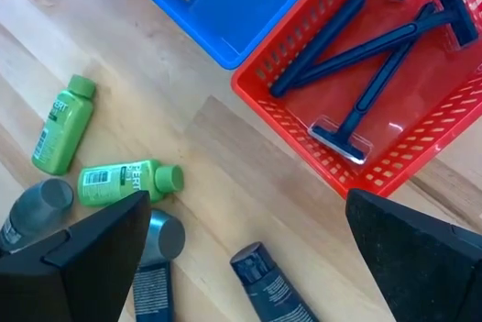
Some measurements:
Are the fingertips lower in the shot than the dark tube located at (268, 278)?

no

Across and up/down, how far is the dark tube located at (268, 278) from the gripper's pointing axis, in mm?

right: 18 millimeters, down: 98 millimeters

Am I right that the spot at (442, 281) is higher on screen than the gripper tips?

no

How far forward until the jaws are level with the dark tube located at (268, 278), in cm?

6.9 centimeters

